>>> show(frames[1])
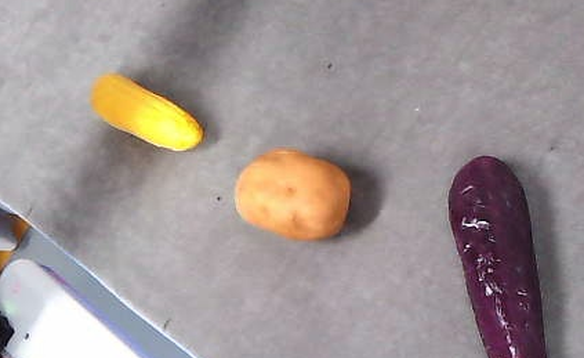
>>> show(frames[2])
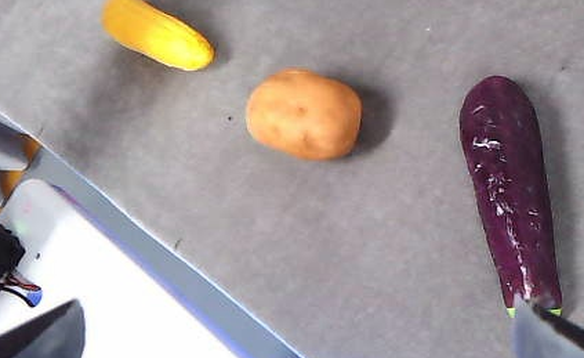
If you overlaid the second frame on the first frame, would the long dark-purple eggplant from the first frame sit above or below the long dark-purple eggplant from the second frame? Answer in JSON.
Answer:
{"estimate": "below"}
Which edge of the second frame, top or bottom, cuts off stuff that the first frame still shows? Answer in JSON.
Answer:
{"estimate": "top"}
